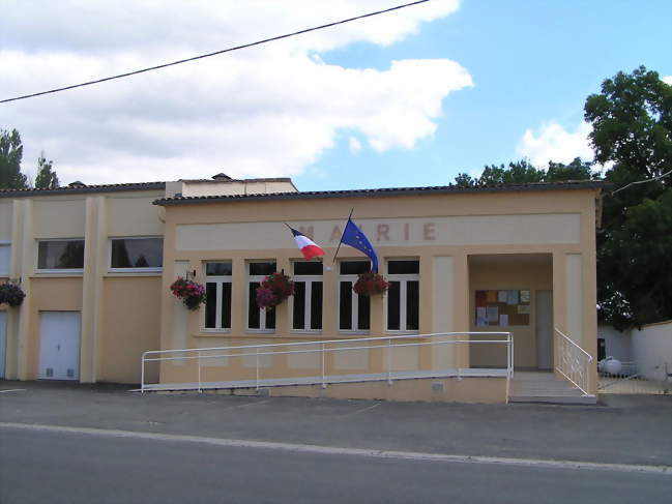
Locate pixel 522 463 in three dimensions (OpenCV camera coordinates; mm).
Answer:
(2325, 2635, 9467)

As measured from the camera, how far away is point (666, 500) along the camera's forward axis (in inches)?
291

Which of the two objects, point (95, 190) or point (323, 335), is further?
point (95, 190)

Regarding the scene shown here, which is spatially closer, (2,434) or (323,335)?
(2,434)

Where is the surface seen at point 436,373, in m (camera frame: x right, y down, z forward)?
(2.11, 2.54, 15.94)

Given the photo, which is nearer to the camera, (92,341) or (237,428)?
(237,428)

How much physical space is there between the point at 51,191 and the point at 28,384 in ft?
18.0

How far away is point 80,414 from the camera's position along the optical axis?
45.9 feet

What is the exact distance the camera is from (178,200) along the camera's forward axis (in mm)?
19003

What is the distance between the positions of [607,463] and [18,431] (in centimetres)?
865

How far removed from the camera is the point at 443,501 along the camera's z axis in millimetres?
7136

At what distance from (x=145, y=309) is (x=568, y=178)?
23774 millimetres

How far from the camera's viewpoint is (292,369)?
17.8m

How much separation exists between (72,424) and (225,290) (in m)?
6.74

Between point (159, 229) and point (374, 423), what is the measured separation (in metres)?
10.3

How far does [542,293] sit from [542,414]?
18.0 feet

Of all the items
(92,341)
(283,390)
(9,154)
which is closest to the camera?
(283,390)

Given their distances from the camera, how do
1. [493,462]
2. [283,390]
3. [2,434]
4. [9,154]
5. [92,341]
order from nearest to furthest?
[493,462] < [2,434] < [283,390] < [92,341] < [9,154]

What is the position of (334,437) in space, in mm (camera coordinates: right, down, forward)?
(-16, 2803, 11477)

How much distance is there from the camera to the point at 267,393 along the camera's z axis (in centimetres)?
1733

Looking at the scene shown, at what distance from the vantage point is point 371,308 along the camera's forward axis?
57.2 ft

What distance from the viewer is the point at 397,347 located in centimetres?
1705

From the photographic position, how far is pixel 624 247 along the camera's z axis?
32.1 metres
